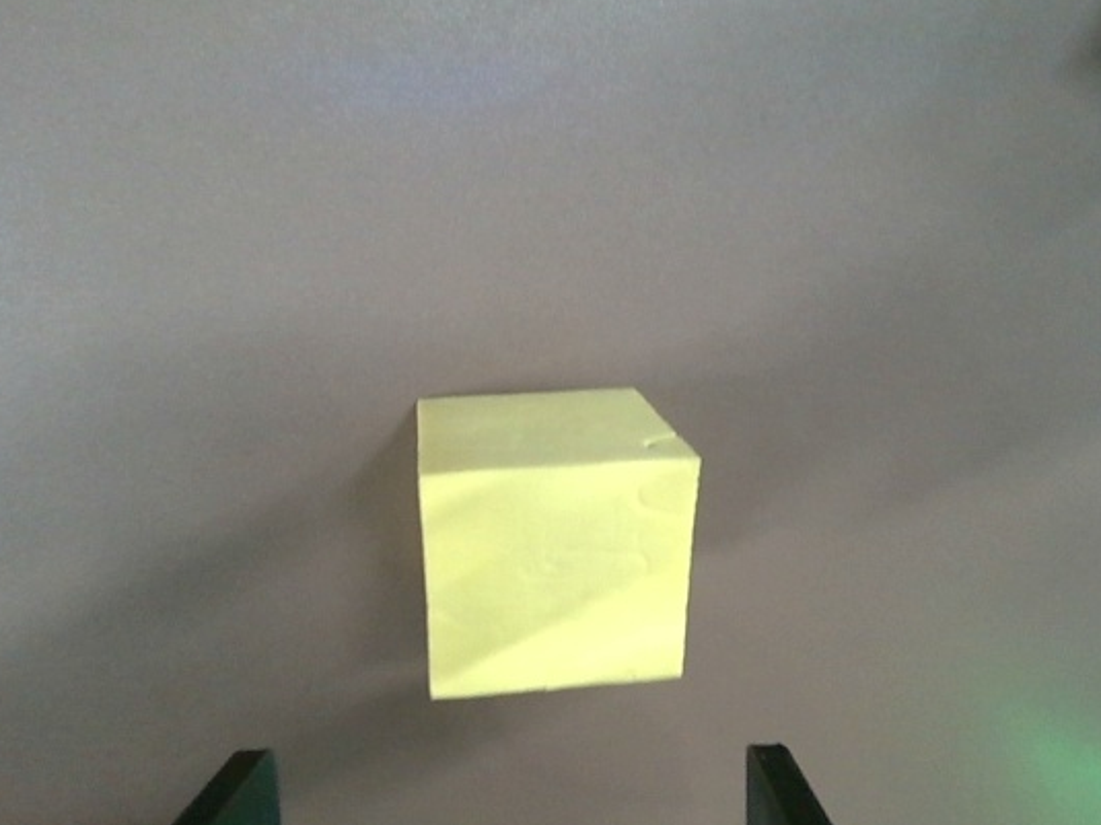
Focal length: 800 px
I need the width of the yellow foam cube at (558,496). 6.1 cm
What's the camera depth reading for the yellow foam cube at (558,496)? 17.5 cm
